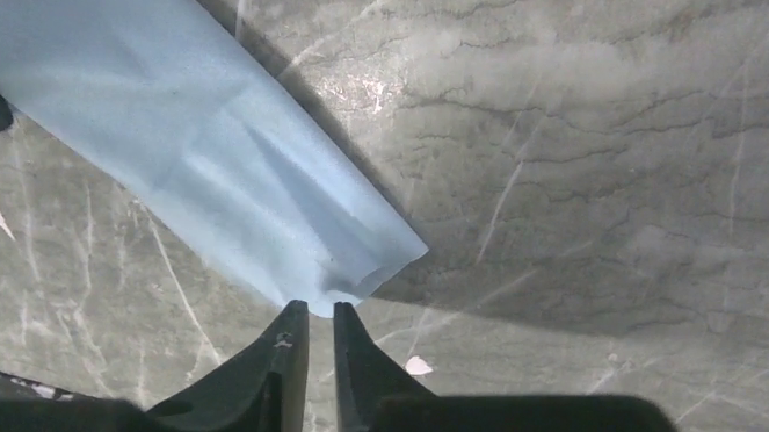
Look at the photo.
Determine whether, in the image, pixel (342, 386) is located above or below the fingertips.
Below.
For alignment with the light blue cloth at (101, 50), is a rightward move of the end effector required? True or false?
false
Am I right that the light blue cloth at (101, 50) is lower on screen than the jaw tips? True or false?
False.
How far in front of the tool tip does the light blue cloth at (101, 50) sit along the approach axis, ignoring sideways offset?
Roughly 33 mm.
